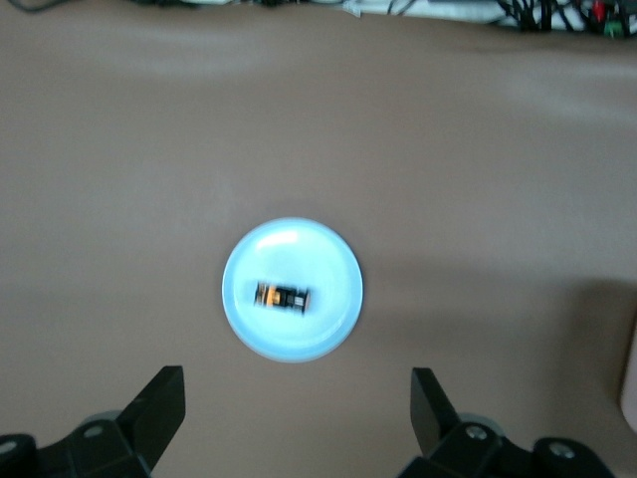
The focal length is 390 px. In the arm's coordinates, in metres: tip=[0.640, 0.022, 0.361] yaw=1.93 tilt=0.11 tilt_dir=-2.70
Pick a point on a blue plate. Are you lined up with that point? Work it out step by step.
Blue plate: pixel (293, 253)
Going straight down, the gripper lands at: (317, 295)
Error right in the picture ≈ -0.032 m
Error up in the picture ≈ 0.057 m
Picture right, in the arm's axes = (cos(yaw), sin(yaw)) = (cos(1.93), sin(1.93)) = (-0.352, 0.936)
Picture up, in the arm's axes = (-sin(yaw), cos(yaw)) = (-0.936, -0.352)
Move = error right · picture right + error up · picture up = -0.032 · (-0.352, 0.936) + 0.057 · (-0.936, -0.352) = (-0.042, -0.050) m
Target = tip + move = (0.640, 0.022) + (-0.042, -0.050) = (0.598, -0.028) m
Length of the move = √((-0.042)² + (-0.050)²) = 0.065 m
Lined up (within 0.02 m)? 0.065 ≥ 0.02, so no
